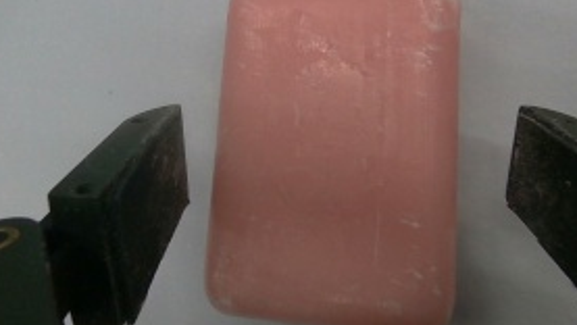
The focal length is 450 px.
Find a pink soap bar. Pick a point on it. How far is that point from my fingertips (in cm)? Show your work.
Where the fingertips would meet: pixel (347, 134), depth ≈ 11.2 cm
Pink soap bar: pixel (332, 234), depth ≈ 9.2 cm
Forward = object depth - fingertip depth = 9.2 - 11.2 = -2.0 cm
Right of the fingertips ≈ -0.5 cm
Down from the fingertips ≈ 1.9 cm
Total distance = √(forward² + right² + down²) = √((-2.0)² + (-0.5)² + 1.9²) = 2.8 cm
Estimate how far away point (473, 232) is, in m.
0.111
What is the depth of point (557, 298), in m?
0.106
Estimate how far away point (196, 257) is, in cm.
12.1
